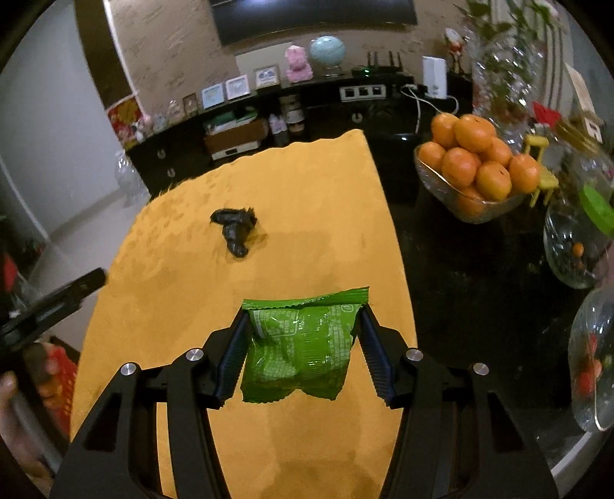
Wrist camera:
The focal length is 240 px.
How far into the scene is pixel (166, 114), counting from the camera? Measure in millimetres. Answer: 1053 millimetres
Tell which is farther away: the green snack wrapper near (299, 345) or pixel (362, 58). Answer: Pixel (362, 58)
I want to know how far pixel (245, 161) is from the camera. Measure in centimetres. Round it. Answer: 51 centimetres
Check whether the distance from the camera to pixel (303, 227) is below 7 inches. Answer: Nope
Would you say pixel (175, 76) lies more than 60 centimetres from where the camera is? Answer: Yep
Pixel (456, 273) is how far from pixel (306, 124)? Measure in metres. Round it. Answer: 1.31 metres
